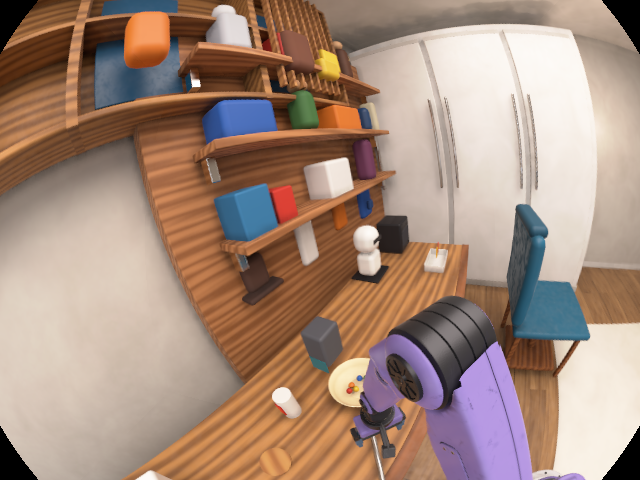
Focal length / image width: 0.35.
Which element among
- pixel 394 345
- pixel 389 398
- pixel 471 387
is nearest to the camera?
pixel 471 387

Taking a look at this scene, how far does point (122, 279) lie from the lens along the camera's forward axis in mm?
648

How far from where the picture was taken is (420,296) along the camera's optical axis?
1.010m

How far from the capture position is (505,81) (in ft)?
3.357

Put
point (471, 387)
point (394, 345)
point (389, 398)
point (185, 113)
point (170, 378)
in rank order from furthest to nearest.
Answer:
point (170, 378)
point (185, 113)
point (389, 398)
point (394, 345)
point (471, 387)

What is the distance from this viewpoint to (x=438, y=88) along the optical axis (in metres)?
1.414

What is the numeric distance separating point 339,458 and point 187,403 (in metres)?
0.918

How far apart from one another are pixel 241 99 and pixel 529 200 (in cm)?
225.6

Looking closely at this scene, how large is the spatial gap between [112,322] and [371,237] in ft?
4.341

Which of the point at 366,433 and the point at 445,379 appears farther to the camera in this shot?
the point at 366,433

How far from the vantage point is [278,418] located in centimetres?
57.0

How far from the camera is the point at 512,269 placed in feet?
3.443

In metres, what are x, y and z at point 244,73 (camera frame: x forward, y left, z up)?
(0.815, 0.360, 0.795)

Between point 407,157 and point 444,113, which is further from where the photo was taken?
point 407,157

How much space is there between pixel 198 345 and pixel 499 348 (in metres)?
1.199

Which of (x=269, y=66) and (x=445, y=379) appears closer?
(x=445, y=379)

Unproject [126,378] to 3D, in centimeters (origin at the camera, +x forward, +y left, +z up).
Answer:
(59.5, 87.9, -62.9)

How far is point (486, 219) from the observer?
1638 millimetres

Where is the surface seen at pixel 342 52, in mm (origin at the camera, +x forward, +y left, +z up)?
(1231, -166, 1382)

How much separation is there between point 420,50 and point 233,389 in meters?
2.948

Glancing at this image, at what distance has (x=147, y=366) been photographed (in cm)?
69.5

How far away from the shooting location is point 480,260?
5.923 feet

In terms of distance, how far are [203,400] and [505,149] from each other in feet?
9.136
